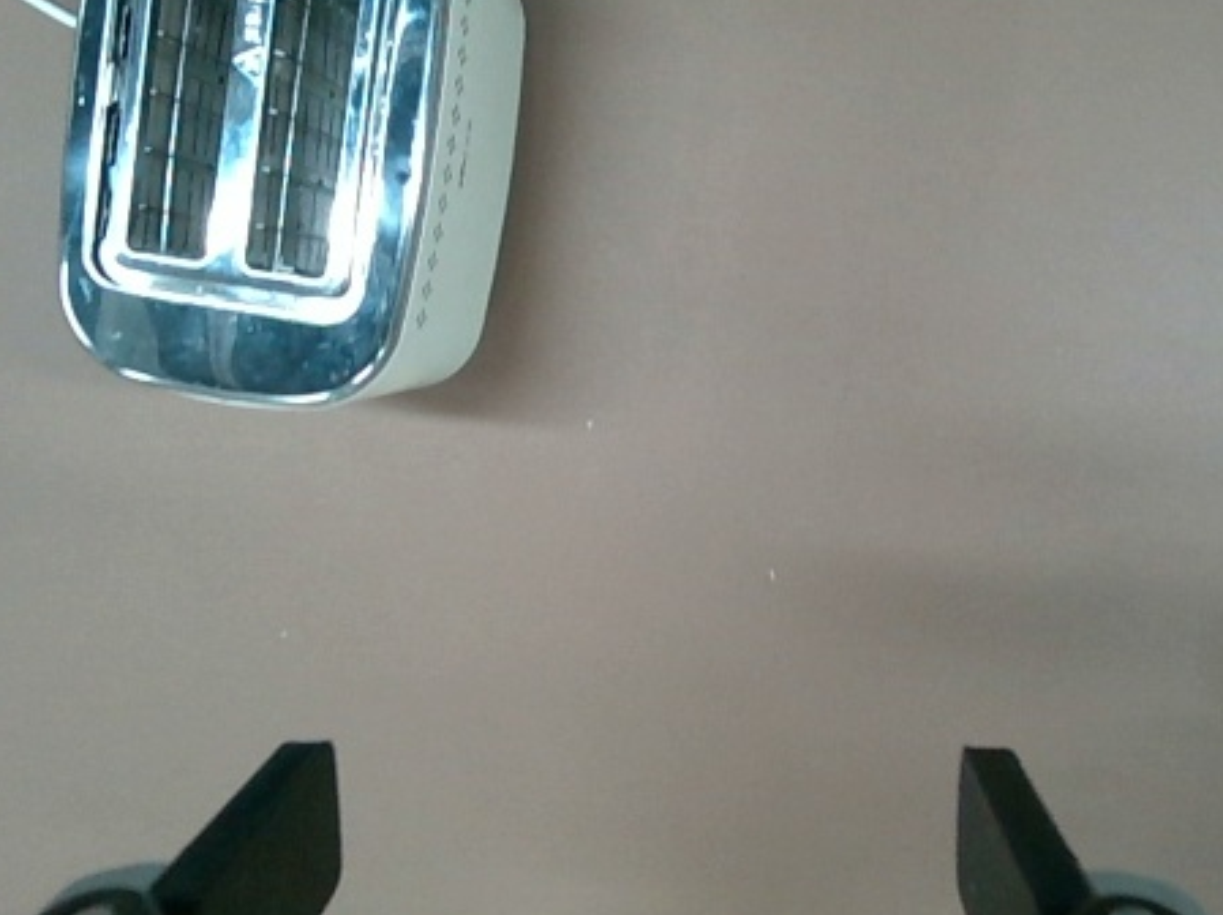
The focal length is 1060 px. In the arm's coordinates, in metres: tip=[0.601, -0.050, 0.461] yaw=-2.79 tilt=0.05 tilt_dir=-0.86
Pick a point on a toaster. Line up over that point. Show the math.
Toaster: pixel (303, 20)
Spot straight below the gripper: (713, 486)
Error right in the picture: about -0.178 m
Error up in the picture: about 0.230 m
Picture right, in the arm's axes = (cos(yaw), sin(yaw)) = (cos(-2.79), sin(-2.79)) = (-0.939, -0.344)
Picture up, in the arm's axes = (-sin(yaw), cos(yaw)) = (0.344, -0.939)
Move = error right * picture right + error up * picture up = -0.178 * (-0.939, -0.344) + 0.230 * (0.344, -0.939) = (0.246, -0.155) m
New position = tip + move = (0.601, -0.050) + (0.246, -0.155) = (0.847, -0.205) m
Distance to move = sqrt(0.246^2 + (-0.155)^2) = 0.291 m
Lined up to begin with (within 0.02 m)? 0.291 >= 0.02, so no
